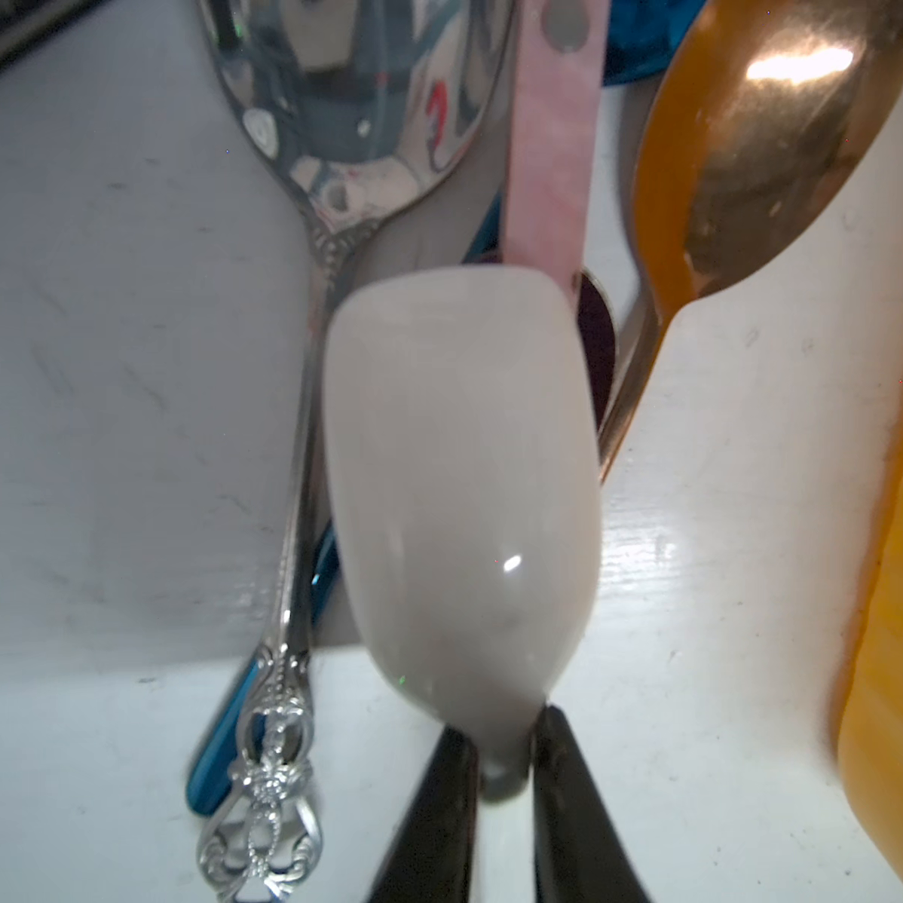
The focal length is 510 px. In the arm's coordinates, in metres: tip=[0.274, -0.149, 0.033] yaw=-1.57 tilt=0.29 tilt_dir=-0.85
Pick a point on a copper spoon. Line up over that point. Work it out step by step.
Copper spoon: at (751, 157)
Going straight down, the gripper lands at: (480, 650)
Offset right in the picture ≈ 0.045 m
Offset up in the picture ≈ 0.094 m
Picture right, in the arm's axes = (cos(yaw), sin(yaw)) = (cos(-1.57), sin(-1.57)) = (0.001, -1.000)
Picture up, in the arm's axes = (-sin(yaw), cos(yaw)) = (1.000, 0.001)
Move = offset right × picture right + offset up × picture up = 0.045 × (0.001, -1.000) + 0.094 × (1.000, 0.001) = (0.094, -0.045) m
New position = tip + move = (0.274, -0.149) + (0.094, -0.045) = (0.368, -0.194) m
Length of the move = √(0.094² + (-0.045)²) = 0.104 m
Lined up before the move (within 0.02 m)? 0.104 ≥ 0.02, so no
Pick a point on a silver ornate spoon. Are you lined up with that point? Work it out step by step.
Silver ornate spoon: at (359, 93)
Going straight down, the gripper lands at: (480, 650)
Offset right in the picture ≈ -0.018 m
Offset up in the picture ≈ 0.102 m
Picture right, in the arm's axes = (cos(yaw), sin(yaw)) = (cos(-1.57), sin(-1.57)) = (0.001, -1.000)
Picture up, in the arm's axes = (-sin(yaw), cos(yaw)) = (1.000, 0.001)
Move = offset right × picture right + offset up × picture up = -0.018 × (0.001, -1.000) + 0.102 × (1.000, 0.001) = (0.102, 0.018) m
New position = tip + move = (0.274, -0.149) + (0.102, 0.018) = (0.376, -0.131) m
Length of the move = √(0.102² + 0.018²) = 0.104 m
Lined up (within 0.02 m)? 0.104 ≥ 0.02, so no
